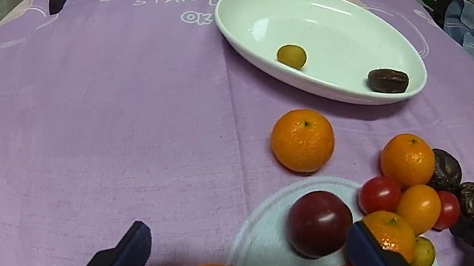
Which edge of the photo, left or right, is the white oval dish at (x=335, y=15) nearer to?
right
Should a rope on the dark red plum be pulled rightwards to centre it in the frame?
no
A vertical line starts at the photo's centre and slides sideways. To cross the white oval dish at (x=335, y=15) before reaching a side edge, which way should it slide, right or left?
right
